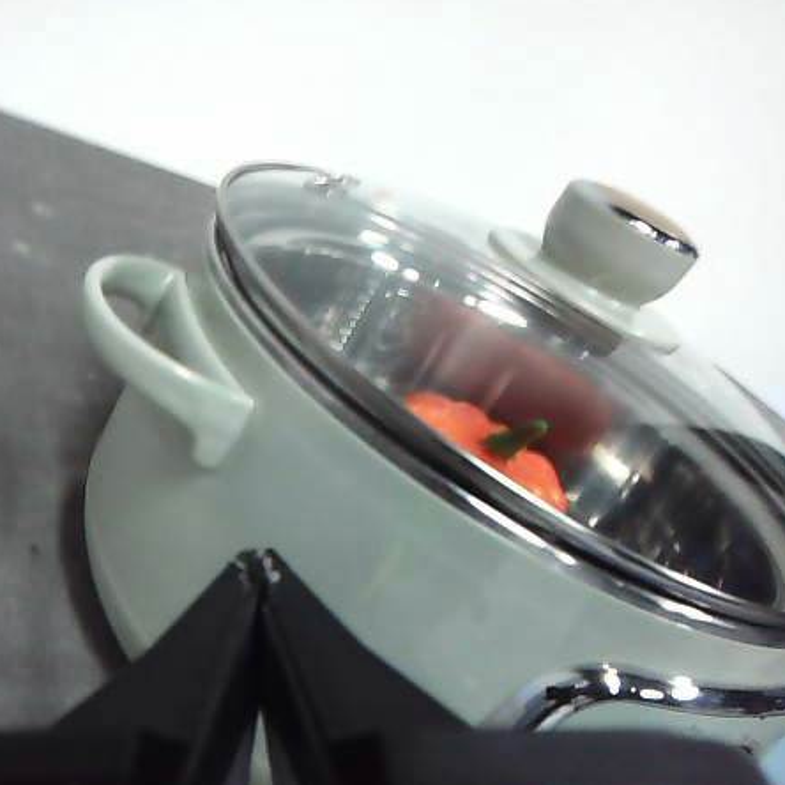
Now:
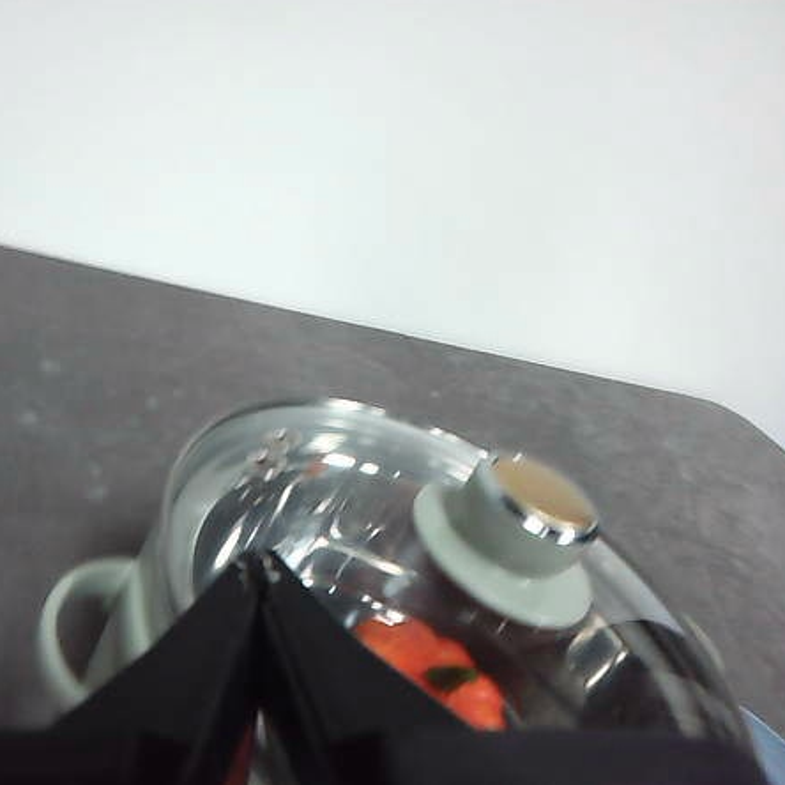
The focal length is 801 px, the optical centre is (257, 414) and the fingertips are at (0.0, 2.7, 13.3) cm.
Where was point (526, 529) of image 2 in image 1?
[635, 228]
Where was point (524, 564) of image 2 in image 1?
[623, 276]
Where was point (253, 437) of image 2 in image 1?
[293, 190]
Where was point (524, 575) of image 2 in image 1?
[615, 296]
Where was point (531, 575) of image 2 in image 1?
[623, 296]
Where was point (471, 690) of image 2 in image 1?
[527, 459]
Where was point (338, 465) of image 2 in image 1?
[382, 261]
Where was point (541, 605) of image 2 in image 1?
[633, 322]
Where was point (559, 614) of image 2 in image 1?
[649, 332]
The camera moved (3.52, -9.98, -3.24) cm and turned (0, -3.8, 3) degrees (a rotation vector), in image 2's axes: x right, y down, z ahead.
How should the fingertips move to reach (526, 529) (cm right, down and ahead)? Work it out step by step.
Same point in image 1: (635, 228)
Lens distortion: small
Corrected for the turn = (635, 228) rotated by (0, 3.8, -3) degrees = (691, 200)
Parallax in y = 200 - 529 = -329 px
Pixels from centre = 200 - 414 = -214 px
Depth = (focal length × move down - pixels from centre × move ahead) / parallax = (801 × (-9.98) - (-214) × (-3.24)) / (-329) = (-7993.98 - 693.36) / (-329) = -8687.34 / (-329) = 26.4 cm
Right of the camera = (x - centre x) × depth / focal length = (526 - 257) × 26.4 / 801 = 8.9 cm
Down from the camera = (y - centre y) × depth / focal length = (529 - 414) × 26.4 / 801 = 3.8 cm
From the fingertips = (right, down, depth) - fingertips = (8.9, 3.8, 26.4) - (0.0, 2.7, 13.3) = (8.9, 1.1, 13.1) cm
If I closed now, would that point be between the fingertips? no
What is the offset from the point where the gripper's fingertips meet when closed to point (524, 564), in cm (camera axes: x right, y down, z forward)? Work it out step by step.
Same point in image 1: (623, 276)
Lens distortion: small
Corrected for the turn = (623, 276) rotated by (0, 3.8, -3) degrees = (681, 250)
Parallax in y = 250 - 564 = -314 px
Pixels from centre = 250 - 414 = -164 px
Depth = (focal length × move down - pixels from centre × move ahead) / parallax = (801 × (-9.98) - (-164) × (-3.24)) / (-314) = (-7993.98 - 531.36) / (-314) = -8525.34 / (-314) = 27.2 cm
Right of the camera = (x - centre x) × depth / focal length = (524 - 257) × 27.2 / 801 = 9.1 cm
Down from the camera = (y - centre y) × depth / focal length = (564 - 414) × 27.2 / 801 = 5.1 cm
From the fingertips = (right, down, depth) - fingertips = (9.1, 5.1, 27.2) - (0.0, 2.7, 13.3) = (9.1, 2.4, 13.9) cm
If I closed now, would that point be between the fingertips? no
